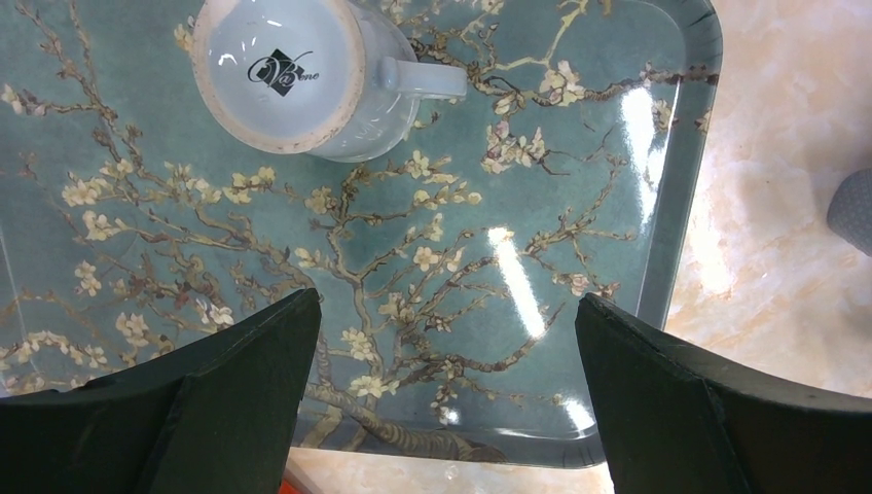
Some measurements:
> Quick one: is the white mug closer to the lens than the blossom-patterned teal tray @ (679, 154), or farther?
Closer.
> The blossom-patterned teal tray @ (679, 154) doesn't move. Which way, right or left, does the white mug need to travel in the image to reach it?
Right.
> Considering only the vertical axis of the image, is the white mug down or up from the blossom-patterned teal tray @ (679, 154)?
Up.
